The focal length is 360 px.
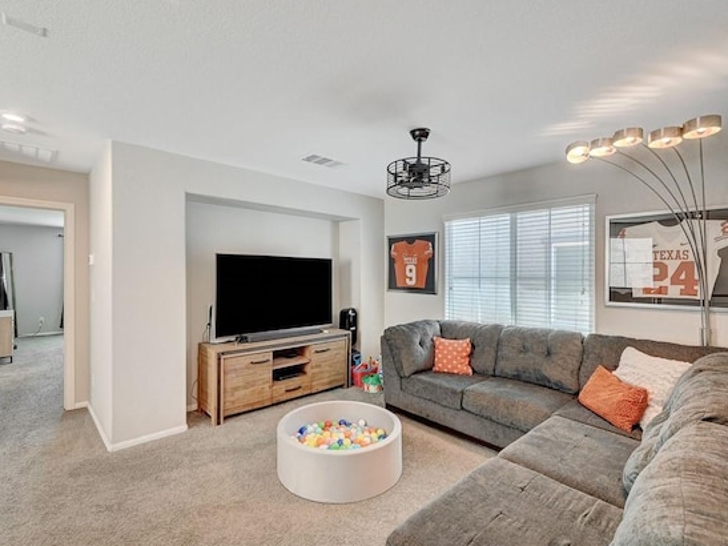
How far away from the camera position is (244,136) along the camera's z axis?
108 inches

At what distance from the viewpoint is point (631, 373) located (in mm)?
2551

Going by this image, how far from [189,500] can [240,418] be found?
47.0 inches

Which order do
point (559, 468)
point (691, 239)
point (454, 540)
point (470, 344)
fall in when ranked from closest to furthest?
point (454, 540) < point (559, 468) < point (691, 239) < point (470, 344)

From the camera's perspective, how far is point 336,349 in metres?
4.23

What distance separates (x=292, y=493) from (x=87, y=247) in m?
3.25

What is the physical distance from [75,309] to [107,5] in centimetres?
328

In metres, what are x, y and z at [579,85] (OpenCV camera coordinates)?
(1.19, -1.04, 2.07)

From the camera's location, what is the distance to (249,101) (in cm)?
219

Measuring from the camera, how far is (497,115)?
244cm

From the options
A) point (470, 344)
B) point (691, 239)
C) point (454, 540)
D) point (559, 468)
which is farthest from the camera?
point (470, 344)

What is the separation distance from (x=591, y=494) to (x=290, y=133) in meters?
2.77

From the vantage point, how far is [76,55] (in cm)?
168

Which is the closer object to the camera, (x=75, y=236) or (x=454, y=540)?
(x=454, y=540)

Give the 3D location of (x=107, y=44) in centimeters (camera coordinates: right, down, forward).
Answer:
(-117, -104, 161)

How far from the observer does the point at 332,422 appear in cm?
293

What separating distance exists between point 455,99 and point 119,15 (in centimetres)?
171

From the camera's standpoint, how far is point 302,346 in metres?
3.98

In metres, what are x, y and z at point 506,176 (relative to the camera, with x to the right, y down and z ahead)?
(1.48, -1.01, 3.87)

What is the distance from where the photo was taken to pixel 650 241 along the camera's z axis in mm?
3010

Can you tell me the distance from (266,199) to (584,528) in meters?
3.46

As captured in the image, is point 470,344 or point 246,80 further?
point 470,344

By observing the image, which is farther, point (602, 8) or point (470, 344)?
point (470, 344)
